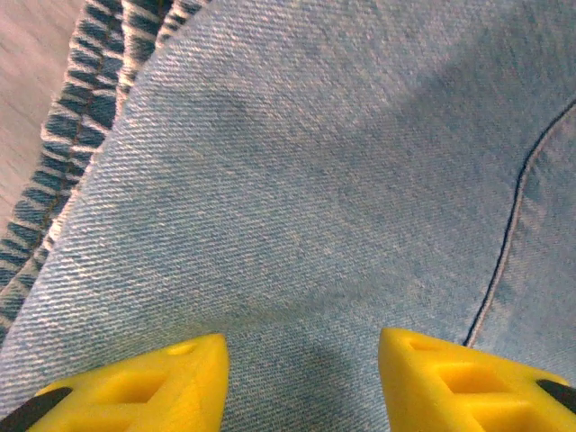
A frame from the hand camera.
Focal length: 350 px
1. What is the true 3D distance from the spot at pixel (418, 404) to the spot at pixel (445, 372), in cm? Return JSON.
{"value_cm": 1}
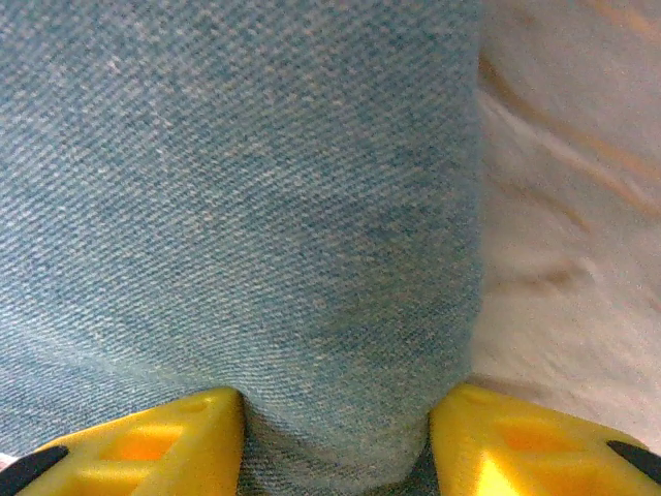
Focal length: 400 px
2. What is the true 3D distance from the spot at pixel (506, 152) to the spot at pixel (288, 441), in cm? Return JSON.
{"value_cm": 7}
